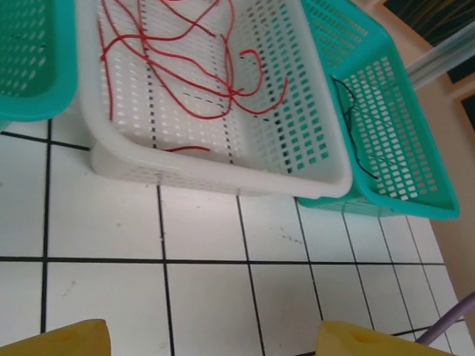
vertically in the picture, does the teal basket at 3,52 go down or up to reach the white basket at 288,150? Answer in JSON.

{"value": "down"}

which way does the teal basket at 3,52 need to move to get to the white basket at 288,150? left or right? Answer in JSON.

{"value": "right"}

